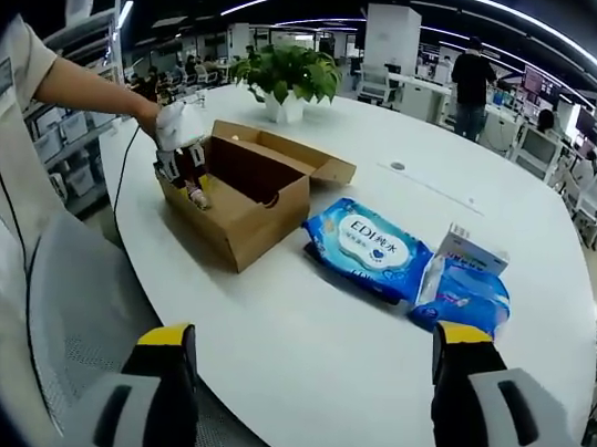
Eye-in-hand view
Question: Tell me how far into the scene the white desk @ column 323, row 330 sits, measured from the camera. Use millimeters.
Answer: Close to 257 millimeters.

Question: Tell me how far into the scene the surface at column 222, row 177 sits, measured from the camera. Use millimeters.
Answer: Close to 506 millimeters.

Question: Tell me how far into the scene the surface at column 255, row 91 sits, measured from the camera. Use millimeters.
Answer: Close to 788 millimeters.

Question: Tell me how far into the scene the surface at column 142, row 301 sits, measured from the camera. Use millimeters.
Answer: Close to 299 millimeters.

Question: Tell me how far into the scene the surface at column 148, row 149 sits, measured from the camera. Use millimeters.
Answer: Close to 694 millimeters.

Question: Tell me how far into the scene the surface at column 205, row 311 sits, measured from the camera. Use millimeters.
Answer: Close to 274 millimeters.

